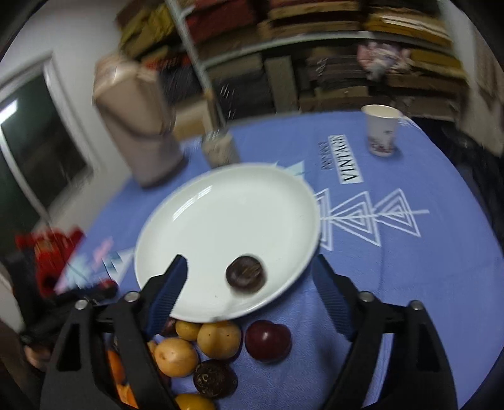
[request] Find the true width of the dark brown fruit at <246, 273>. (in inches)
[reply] That'd be about 1.5 in.
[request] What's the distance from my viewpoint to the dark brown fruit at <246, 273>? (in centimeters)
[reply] It's roughly 17.7 cm from the lens.
